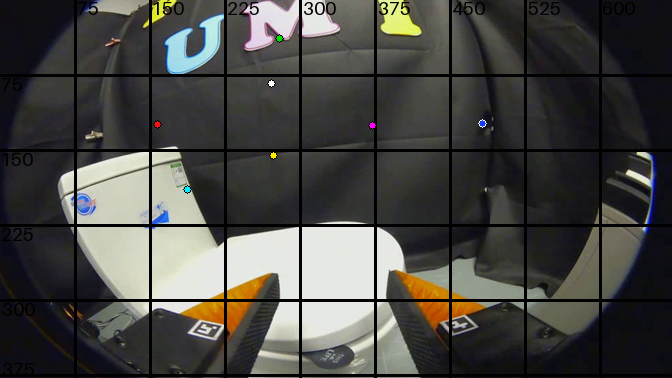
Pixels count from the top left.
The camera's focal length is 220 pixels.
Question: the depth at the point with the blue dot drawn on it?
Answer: Its depth is about 70.9 centimetres.

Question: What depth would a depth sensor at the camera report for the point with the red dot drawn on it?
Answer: 70.7 centimetres.

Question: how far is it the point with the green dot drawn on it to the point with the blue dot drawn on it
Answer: 89.0 centimetres or so.

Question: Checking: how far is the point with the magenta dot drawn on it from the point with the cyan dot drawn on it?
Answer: I get 64.6 centimetres.

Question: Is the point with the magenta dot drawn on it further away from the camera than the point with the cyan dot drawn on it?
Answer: yes

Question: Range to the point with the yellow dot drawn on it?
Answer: It's roughly 77.0 centimetres from the lens.

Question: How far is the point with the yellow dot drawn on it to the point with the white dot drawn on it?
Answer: 30.3 centimetres or so.

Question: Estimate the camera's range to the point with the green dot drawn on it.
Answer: It's 59.6 centimetres away.

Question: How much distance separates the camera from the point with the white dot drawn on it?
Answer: Roughly 66.8 centimetres.

